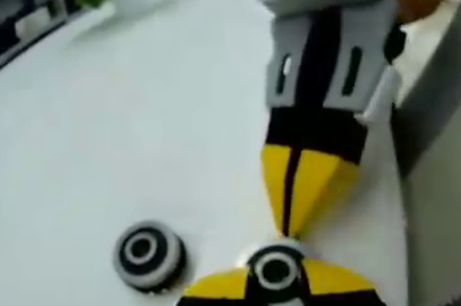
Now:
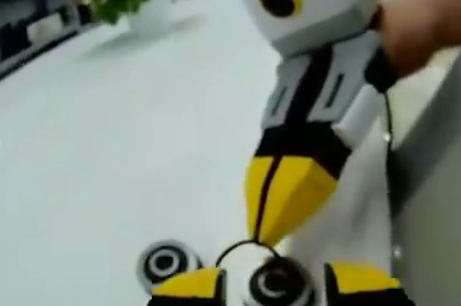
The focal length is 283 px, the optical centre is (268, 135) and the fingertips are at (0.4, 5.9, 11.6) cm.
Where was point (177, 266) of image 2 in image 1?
[155, 252]
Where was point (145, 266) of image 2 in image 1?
[121, 254]
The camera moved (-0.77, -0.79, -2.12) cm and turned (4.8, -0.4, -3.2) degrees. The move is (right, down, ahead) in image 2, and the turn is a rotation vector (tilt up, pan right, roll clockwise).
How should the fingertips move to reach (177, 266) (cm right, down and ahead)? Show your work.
Match in image 1: (155, 252)
Lens distortion: too large to triangulate
Estimated depth ≈ 15.8 cm
Right of the camera ≈ -5.7 cm
Down from the camera ≈ 8.2 cm
From the fingertips = (right, down, depth) - fingertips = (-5.7, 8.2, 15.8) - (0.4, 5.9, 11.6) = (-6.1, 2.3, 4.2) cm
Is that point where the fingertips would close? no
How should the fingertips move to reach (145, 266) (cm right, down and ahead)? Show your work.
Match in image 1: (121, 254)
Lens distortion: too large to triangulate
Estimated depth ≈ 15.7 cm
Right of the camera ≈ -7.9 cm
Down from the camera ≈ 8.5 cm
From the fingertips = (right, down, depth) - fingertips = (-7.9, 8.5, 15.7) - (0.4, 5.9, 11.6) = (-8.3, 2.6, 4.1) cm
Is that point where the fingertips would close? no
